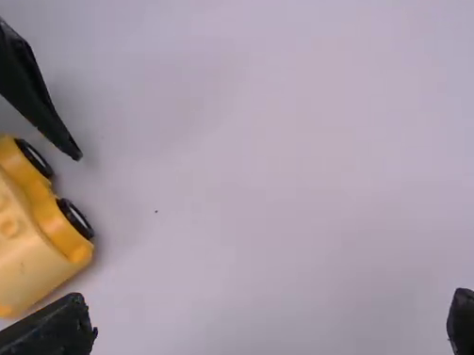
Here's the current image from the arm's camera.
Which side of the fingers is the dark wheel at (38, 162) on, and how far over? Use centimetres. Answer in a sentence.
The sideways correction needed to align the end effector with the dark wheel at (38, 162) is 13.4 cm to the left.
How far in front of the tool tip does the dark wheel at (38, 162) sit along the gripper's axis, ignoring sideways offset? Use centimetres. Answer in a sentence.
Along where the gripper points, the separation between its tips and the dark wheel at (38, 162) is 12.4 cm.
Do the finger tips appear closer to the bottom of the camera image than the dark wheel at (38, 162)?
Yes.
